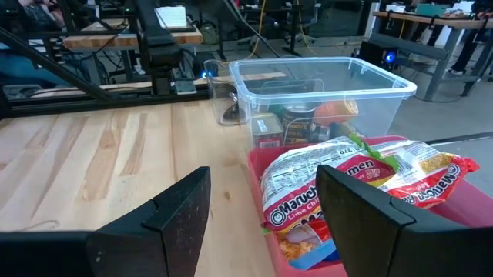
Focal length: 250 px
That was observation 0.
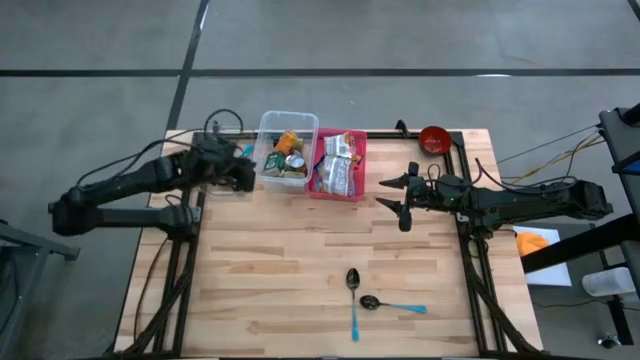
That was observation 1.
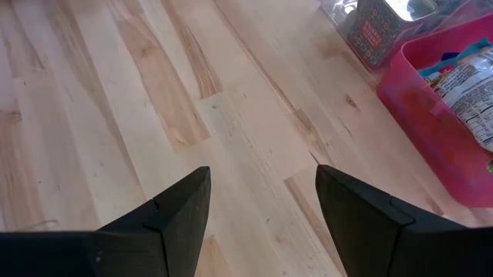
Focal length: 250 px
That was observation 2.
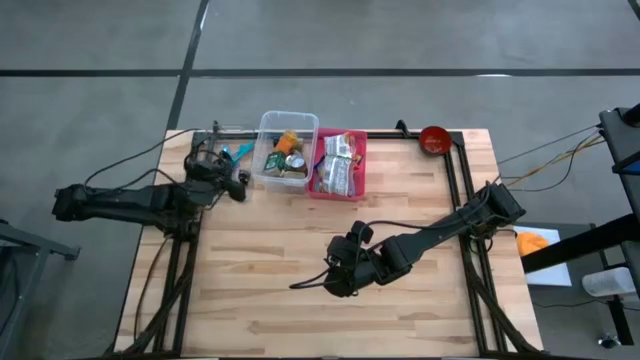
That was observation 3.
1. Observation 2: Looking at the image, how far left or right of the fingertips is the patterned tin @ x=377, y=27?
Right by 5.6 inches
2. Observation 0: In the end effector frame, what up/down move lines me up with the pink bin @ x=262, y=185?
Down by 3.5 inches
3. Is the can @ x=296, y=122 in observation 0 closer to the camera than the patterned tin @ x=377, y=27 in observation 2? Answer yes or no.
No
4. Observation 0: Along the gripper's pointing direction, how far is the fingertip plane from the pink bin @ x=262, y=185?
Roughly 5.7 inches
